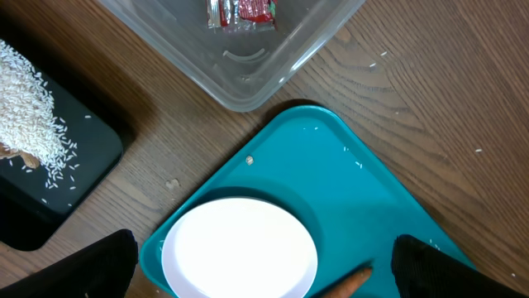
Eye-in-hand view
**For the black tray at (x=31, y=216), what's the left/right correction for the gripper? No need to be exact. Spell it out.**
left two hundred seventy-seven millimetres

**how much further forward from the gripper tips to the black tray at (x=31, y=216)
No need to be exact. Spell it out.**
one hundred seventy-seven millimetres

